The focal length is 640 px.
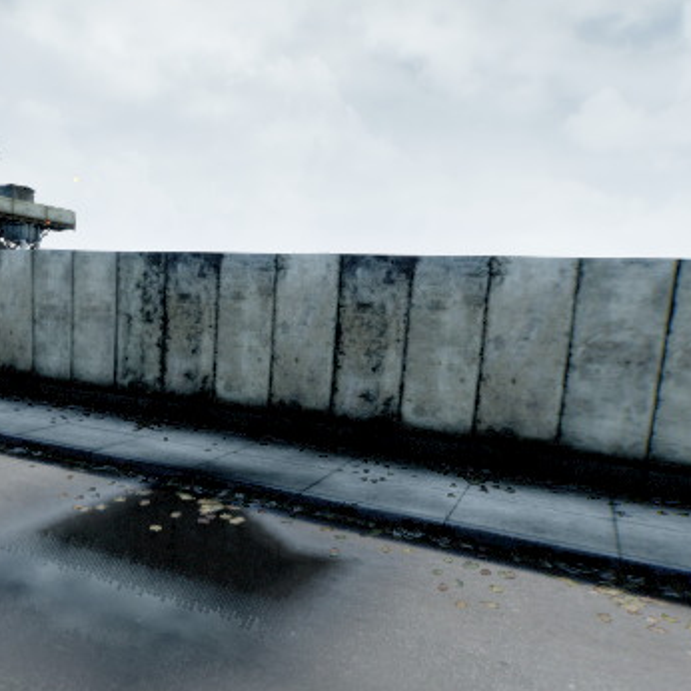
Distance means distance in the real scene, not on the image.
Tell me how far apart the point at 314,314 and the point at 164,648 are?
758 cm

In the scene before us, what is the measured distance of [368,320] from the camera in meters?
11.4

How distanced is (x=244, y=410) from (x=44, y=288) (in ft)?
18.5

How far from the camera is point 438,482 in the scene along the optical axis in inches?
390

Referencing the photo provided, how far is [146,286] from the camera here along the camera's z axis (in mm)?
12781

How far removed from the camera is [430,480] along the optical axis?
9.98m

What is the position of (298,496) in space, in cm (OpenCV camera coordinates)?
(-68, 208, 862)

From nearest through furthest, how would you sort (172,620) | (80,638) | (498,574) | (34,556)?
(80,638)
(172,620)
(34,556)
(498,574)

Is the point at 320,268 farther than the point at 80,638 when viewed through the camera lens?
Yes

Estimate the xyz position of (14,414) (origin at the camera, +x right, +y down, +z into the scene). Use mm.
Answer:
(-6797, 1406, 12088)

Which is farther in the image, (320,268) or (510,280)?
(320,268)

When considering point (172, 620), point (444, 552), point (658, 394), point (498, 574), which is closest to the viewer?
point (172, 620)

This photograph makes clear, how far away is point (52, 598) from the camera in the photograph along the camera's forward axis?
17.2 ft

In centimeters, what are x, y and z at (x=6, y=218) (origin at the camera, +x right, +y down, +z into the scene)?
(-1724, -645, 3067)

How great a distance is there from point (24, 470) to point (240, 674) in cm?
613

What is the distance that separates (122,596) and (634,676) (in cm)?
430

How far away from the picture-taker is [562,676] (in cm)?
515

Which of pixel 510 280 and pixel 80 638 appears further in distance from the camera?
pixel 510 280

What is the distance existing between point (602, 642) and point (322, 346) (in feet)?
22.6

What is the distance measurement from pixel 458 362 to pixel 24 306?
9707mm

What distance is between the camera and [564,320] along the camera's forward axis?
10429mm

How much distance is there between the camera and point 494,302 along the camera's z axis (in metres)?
10.7

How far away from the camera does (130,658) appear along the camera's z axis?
4.51m
